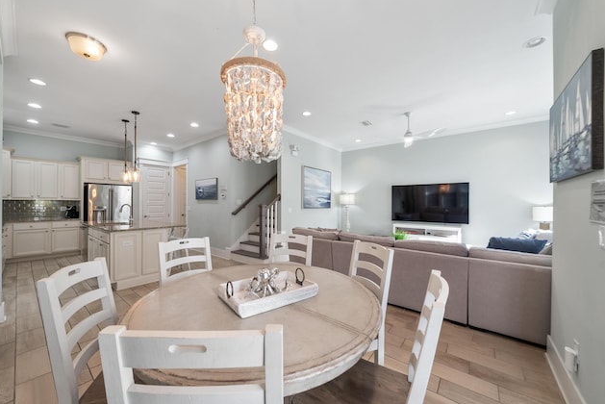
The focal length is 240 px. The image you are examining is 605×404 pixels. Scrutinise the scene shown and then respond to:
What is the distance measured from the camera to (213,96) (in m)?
3.56

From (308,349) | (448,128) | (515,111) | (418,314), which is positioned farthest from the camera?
(448,128)

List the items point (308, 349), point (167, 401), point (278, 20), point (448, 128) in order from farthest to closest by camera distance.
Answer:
point (448, 128) > point (278, 20) > point (308, 349) > point (167, 401)

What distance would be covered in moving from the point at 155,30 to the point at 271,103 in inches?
63.9

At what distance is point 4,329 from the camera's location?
2338 millimetres

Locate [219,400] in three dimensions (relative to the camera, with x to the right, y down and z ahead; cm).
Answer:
(-18, 43, 52)

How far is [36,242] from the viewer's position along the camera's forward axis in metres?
4.84

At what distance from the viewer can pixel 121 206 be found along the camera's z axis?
5.79 metres

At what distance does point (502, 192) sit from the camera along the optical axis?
4694mm

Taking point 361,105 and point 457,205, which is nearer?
point 361,105

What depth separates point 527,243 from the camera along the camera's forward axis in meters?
2.65

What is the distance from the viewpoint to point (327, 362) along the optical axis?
0.76m

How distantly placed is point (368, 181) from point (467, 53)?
158 inches

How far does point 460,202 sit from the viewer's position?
508 centimetres

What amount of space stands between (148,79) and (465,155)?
19.1 feet

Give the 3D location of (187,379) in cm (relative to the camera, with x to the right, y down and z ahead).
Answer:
(-33, 50, 68)

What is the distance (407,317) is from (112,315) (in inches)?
101

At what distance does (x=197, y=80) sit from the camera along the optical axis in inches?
122

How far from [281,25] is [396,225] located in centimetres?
497

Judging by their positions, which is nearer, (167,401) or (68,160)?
(167,401)

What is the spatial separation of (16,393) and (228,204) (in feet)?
12.5

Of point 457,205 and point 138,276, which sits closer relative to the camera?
point 138,276

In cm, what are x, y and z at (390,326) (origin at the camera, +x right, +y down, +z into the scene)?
(88, 124, 238)
